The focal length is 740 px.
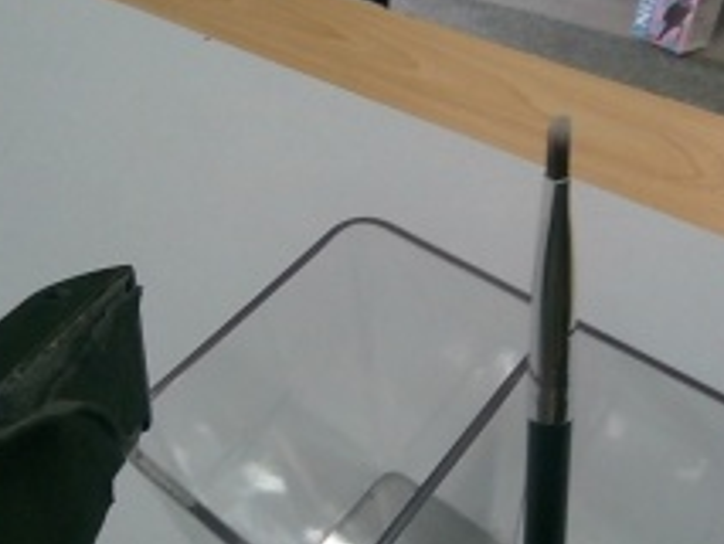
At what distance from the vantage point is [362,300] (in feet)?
0.49

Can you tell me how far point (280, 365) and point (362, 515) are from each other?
71mm

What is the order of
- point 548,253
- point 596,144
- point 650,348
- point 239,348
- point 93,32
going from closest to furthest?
point 548,253
point 239,348
point 650,348
point 596,144
point 93,32

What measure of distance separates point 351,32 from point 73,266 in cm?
21.7

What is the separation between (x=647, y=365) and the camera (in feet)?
0.37

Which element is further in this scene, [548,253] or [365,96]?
[365,96]

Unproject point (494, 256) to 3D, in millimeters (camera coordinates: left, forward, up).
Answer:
(-49, 271, 6)

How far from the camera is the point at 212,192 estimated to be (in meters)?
0.31

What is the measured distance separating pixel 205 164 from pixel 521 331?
218 mm

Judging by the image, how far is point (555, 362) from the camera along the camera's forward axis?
11.5cm

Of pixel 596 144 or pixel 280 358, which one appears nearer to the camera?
pixel 280 358

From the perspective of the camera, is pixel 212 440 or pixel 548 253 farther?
pixel 212 440

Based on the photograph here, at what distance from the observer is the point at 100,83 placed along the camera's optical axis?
36.5cm

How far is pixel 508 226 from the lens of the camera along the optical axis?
11.07 inches

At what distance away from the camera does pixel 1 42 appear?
39.7 cm

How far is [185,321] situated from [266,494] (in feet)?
0.38

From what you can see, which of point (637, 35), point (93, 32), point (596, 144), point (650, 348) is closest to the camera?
point (650, 348)

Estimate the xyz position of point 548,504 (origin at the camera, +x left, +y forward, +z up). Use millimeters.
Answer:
(-32, 123, -39)

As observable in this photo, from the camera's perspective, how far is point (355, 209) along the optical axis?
11.55 inches

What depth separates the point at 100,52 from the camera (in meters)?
0.38

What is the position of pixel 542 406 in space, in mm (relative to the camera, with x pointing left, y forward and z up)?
(-29, 118, -22)

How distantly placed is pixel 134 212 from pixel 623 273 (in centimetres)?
19.1
